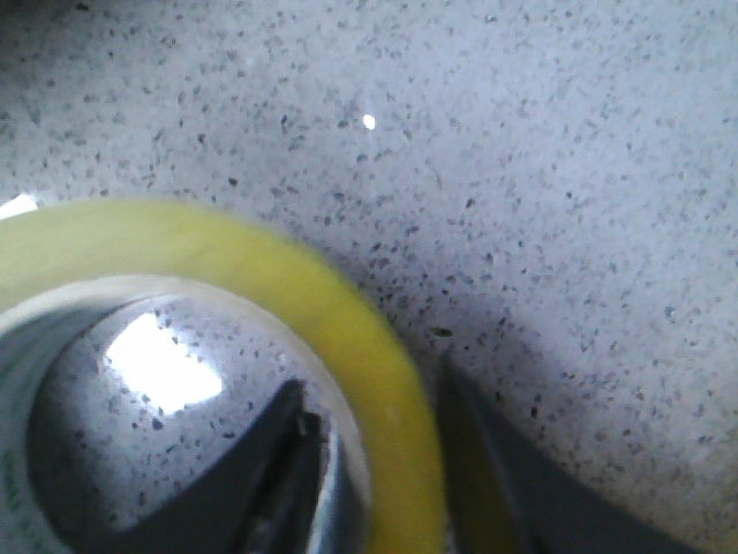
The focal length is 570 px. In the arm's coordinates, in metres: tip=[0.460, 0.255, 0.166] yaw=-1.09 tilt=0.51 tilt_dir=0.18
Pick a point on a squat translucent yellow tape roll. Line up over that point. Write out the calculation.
Squat translucent yellow tape roll: at (54, 247)
Spot straight below the gripper: (379, 419)
Offset right in the image: about -0.058 m
Offset up in the image: about 0.033 m
Image right, in the arm's axes = (cos(yaw), sin(yaw)) = (cos(-1.09), sin(-1.09)) = (0.462, -0.887)
Image up, in the arm's axes = (-sin(yaw), cos(yaw)) = (0.887, 0.462)
Move = offset right * image right + offset up * image up = -0.058 * (0.462, -0.887) + 0.033 * (0.887, 0.462) = (0.002, 0.067) m
Target = tip + move = (0.460, 0.255) + (0.002, 0.067) = (0.462, 0.322) m
Distance to move = sqrt(0.002^2 + 0.067^2) = 0.067 m
Lined up already (within 0.02 m)? 0.067 >= 0.02, so no
